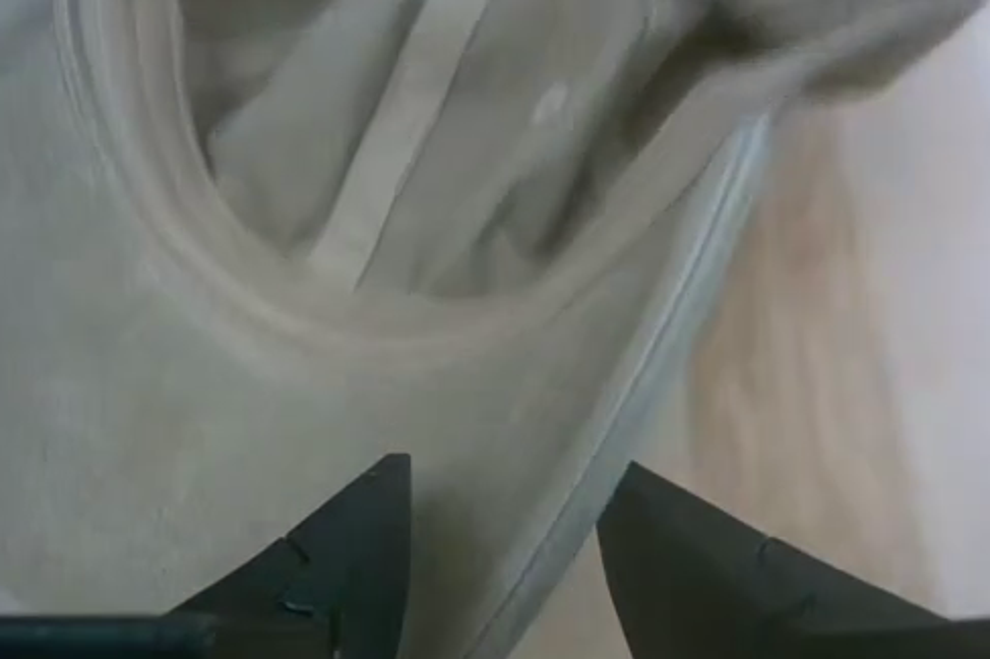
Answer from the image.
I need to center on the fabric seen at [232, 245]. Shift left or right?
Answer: Left
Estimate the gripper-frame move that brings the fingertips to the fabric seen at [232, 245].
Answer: 0.057 metres to the left, then 0.032 metres up, then 0.048 metres forward
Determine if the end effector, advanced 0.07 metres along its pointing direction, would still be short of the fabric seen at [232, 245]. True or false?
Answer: False
